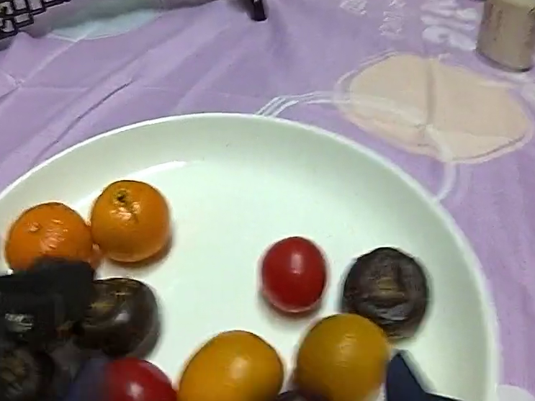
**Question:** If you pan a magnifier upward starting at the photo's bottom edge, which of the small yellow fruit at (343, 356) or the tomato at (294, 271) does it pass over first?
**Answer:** the small yellow fruit

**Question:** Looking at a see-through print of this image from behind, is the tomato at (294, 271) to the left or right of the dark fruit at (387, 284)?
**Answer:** right

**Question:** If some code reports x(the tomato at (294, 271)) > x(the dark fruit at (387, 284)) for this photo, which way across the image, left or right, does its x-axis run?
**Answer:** left

